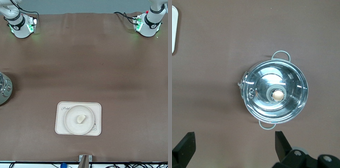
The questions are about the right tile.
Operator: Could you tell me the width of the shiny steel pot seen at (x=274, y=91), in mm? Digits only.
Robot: 244
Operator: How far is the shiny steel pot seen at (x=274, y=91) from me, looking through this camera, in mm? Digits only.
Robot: 451
